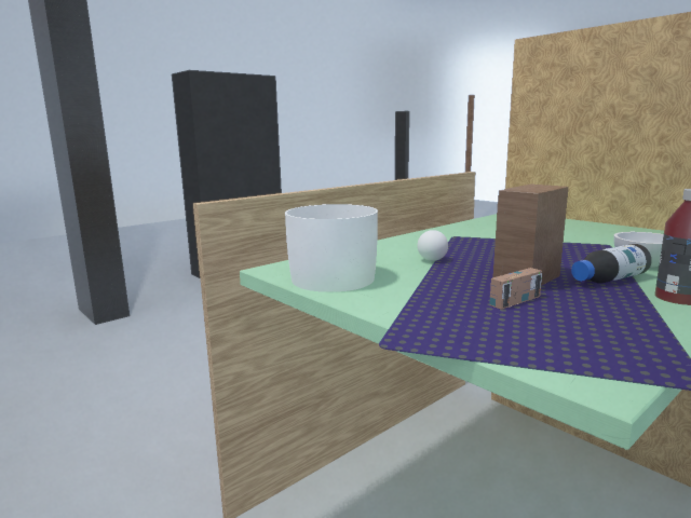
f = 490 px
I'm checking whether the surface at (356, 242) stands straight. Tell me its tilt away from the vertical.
1°
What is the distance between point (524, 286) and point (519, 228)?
95 mm
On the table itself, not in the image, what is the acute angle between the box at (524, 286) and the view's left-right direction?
34°
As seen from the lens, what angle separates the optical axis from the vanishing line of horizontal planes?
15°
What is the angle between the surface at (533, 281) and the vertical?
0°
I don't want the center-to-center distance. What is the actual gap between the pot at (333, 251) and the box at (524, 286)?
190 mm
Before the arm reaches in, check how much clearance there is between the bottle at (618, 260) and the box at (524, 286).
86 mm
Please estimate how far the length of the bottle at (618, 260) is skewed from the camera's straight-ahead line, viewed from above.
62°
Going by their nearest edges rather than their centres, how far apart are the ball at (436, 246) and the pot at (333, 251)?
109 mm
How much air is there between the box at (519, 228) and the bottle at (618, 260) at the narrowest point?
29 mm
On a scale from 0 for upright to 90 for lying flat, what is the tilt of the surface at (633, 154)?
0°
